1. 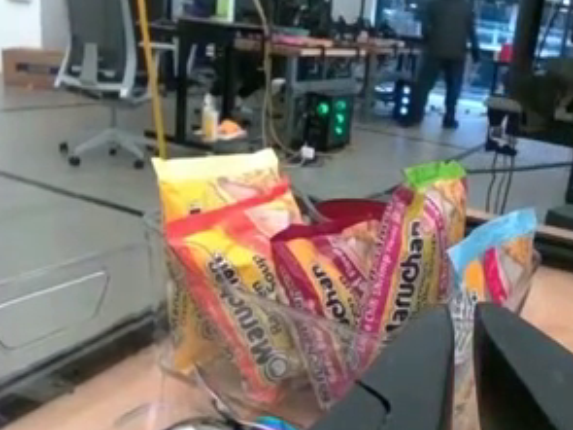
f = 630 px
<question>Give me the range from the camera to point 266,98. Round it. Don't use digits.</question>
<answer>Four hundred seventy-nine centimetres.</answer>
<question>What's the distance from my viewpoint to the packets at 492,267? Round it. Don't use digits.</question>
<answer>Thirty-four centimetres.</answer>
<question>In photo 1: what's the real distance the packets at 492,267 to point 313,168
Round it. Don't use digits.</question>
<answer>Four hundred nine centimetres.</answer>
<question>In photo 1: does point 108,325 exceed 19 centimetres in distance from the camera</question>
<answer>Yes.</answer>
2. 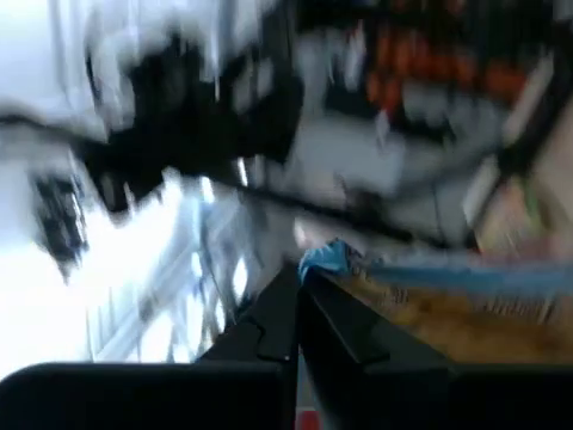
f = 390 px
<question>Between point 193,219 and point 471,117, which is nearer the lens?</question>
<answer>Point 471,117.</answer>
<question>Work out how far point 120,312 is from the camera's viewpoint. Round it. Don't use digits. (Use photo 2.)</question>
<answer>Three hundred sixty-six centimetres.</answer>
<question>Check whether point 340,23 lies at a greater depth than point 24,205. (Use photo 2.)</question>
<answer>No.</answer>
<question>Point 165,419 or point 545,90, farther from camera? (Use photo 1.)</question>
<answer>Point 545,90.</answer>
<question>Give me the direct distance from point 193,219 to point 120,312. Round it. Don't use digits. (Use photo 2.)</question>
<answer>One hundred forty-two centimetres.</answer>
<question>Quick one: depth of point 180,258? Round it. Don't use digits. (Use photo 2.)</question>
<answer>Four hundred forty-five centimetres.</answer>
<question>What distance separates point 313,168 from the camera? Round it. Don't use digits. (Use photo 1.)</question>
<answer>Four hundred forty-two centimetres.</answer>
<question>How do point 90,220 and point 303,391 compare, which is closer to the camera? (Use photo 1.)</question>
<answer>Point 303,391.</answer>
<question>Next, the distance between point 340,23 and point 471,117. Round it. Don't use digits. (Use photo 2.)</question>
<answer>Two hundred forty-eight centimetres.</answer>
